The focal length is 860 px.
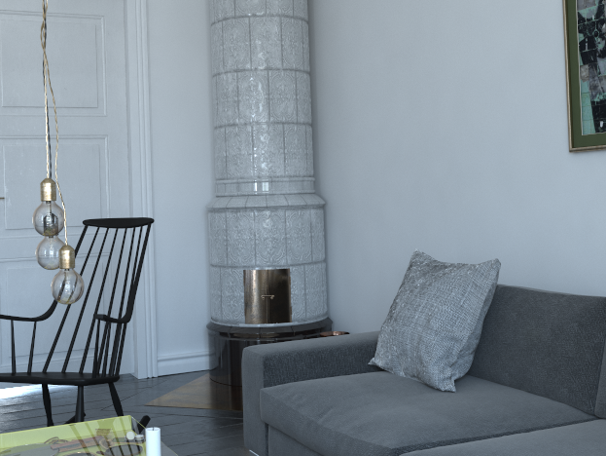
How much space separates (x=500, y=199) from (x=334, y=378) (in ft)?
3.73

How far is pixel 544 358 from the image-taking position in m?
2.95

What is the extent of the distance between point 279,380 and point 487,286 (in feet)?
2.85

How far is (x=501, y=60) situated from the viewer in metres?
3.72

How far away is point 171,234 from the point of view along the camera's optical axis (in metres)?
5.36

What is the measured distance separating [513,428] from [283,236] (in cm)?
246

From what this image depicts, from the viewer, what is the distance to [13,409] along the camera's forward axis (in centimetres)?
458

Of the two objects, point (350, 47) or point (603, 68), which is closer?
point (603, 68)

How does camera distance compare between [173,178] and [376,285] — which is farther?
[173,178]

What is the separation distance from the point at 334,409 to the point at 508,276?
121 centimetres

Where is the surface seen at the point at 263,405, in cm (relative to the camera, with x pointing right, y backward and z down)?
(-15, -324, 66)

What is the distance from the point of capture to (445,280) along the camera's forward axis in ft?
10.6

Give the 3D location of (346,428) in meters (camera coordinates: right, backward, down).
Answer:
(0.14, -2.75, 0.63)

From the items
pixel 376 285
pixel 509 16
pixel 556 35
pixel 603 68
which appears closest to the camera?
pixel 603 68

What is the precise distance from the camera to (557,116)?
135 inches

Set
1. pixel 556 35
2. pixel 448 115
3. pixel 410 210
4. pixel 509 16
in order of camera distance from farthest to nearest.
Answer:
pixel 410 210
pixel 448 115
pixel 509 16
pixel 556 35

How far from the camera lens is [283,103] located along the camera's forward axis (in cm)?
497

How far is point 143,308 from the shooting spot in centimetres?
526

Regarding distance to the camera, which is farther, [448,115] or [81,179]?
[81,179]

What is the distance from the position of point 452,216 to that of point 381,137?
744 mm

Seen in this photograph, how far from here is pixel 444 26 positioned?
4.07 metres

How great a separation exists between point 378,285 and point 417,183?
0.69m

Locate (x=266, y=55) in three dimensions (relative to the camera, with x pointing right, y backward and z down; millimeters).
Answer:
(-215, -4929, -1005)
